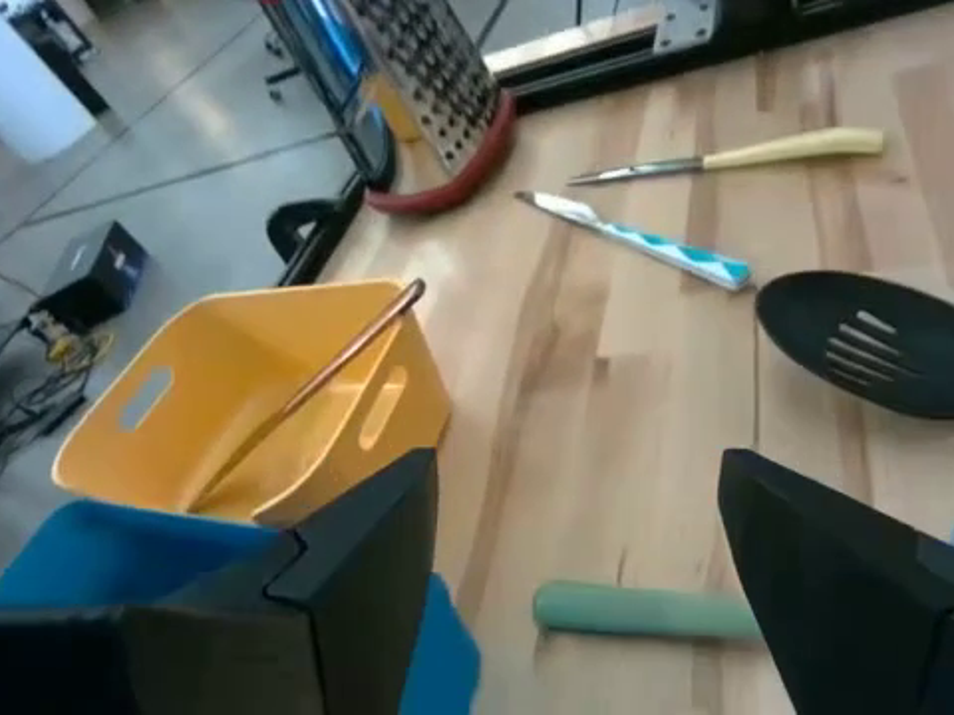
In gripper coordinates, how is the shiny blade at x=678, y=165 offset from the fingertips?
right: 99 millimeters; up: 32 millimeters; forward: 379 millimeters

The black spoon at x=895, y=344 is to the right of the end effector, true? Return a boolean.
true

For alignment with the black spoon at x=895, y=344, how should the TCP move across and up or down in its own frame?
right: 155 millimeters; down: 33 millimeters

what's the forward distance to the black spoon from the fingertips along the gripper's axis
around 174 millimeters

